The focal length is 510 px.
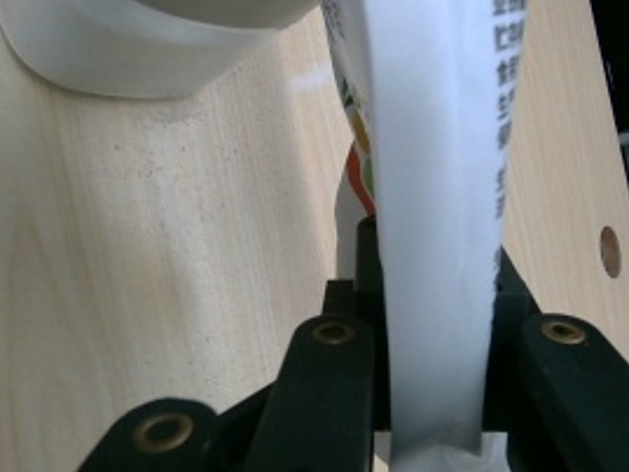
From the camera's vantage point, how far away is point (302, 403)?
61mm

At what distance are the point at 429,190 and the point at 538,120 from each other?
14.72 inches

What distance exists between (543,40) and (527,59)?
0.04 meters

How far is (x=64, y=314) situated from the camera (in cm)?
16.9

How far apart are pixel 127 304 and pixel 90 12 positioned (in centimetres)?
9.3

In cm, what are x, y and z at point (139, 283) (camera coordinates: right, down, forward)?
(-6.0, 1.6, 18.4)

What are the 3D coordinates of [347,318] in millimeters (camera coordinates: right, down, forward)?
(5, 13, 80)

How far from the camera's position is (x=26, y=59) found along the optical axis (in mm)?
164

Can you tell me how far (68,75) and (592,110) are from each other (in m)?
0.46

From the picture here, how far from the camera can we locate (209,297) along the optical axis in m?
0.20

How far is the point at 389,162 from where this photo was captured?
6.1 cm

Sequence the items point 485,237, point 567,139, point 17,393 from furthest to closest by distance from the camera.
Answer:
point 567,139 → point 17,393 → point 485,237

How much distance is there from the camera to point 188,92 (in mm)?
195

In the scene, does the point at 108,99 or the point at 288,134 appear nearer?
the point at 108,99

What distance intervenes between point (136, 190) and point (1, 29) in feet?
0.20

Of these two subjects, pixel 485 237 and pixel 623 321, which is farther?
pixel 623 321

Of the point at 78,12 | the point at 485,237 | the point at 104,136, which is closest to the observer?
the point at 485,237

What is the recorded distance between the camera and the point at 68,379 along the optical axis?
6.62 inches

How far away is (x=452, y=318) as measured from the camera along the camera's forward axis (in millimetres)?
69

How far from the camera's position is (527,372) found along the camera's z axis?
68 mm

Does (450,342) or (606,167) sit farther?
(606,167)

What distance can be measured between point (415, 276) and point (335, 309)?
25 mm

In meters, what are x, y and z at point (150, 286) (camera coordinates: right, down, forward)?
(-0.057, 0.018, 0.187)
